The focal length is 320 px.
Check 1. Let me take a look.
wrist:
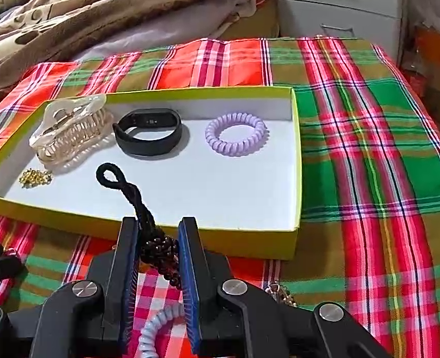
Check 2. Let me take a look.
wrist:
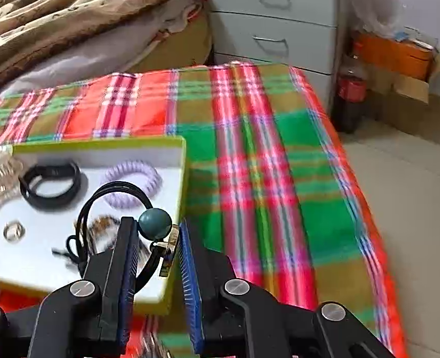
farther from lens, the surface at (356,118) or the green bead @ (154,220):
The surface at (356,118).
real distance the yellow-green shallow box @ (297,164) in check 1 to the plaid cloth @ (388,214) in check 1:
0.081m.
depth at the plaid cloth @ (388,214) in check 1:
0.206m.
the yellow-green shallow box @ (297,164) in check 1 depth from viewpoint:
0.209m.
